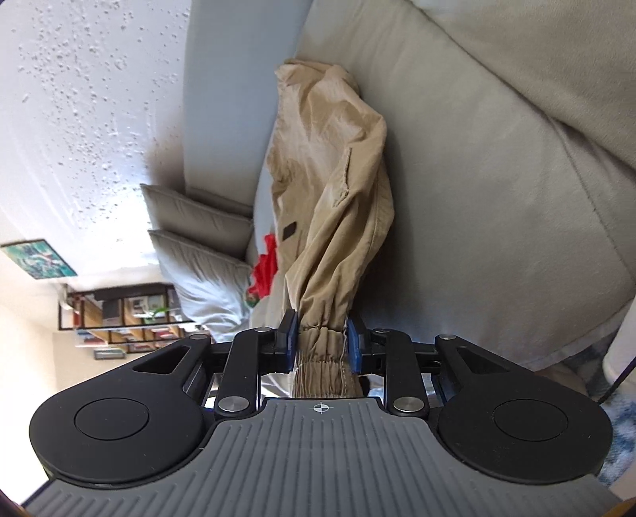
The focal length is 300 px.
how far away is pixel (133, 121) from the camera in this shot
Roughly is fine.
=> 73 cm.
Okay, pixel (507, 141) versus pixel (85, 325): which one's closer to the camera?
=> Pixel (507, 141).
What depth does the camera see pixel (296, 227) at? Roughly is fine.
=> 43 cm.
